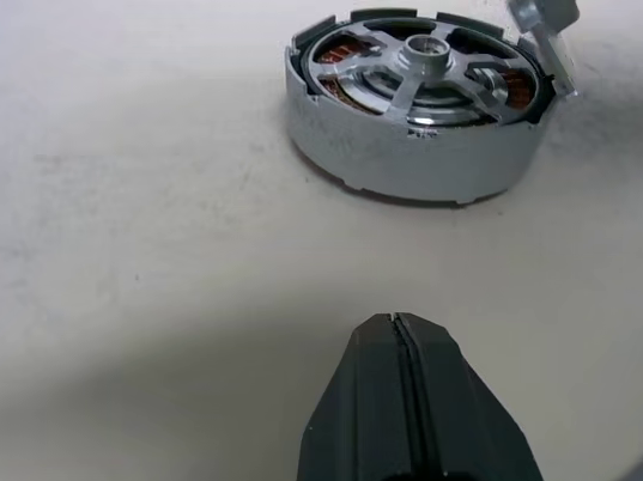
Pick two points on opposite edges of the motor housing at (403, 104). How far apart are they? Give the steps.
Physical span: about 8.9 cm
Endpoints: (288, 108), (557, 100)
Span in the image = sqrt((557 - 288)^2 + (108 - 100)^2) = 269 px
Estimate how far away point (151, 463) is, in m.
0.091
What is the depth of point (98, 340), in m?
0.109
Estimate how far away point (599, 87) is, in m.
0.219
